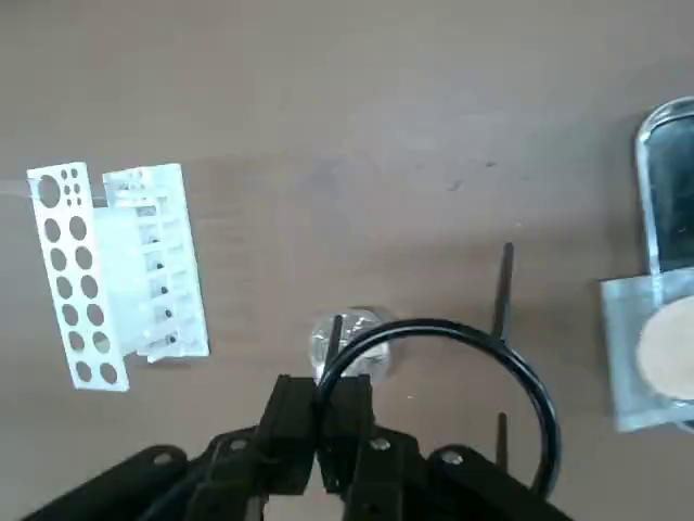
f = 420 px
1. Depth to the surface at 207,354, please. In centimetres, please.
48.8 cm.
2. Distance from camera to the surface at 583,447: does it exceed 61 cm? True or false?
False.
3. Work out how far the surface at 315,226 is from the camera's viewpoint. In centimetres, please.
42.2 cm.
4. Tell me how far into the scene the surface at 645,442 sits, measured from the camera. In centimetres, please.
36.8 cm.
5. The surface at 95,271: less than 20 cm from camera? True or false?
False.
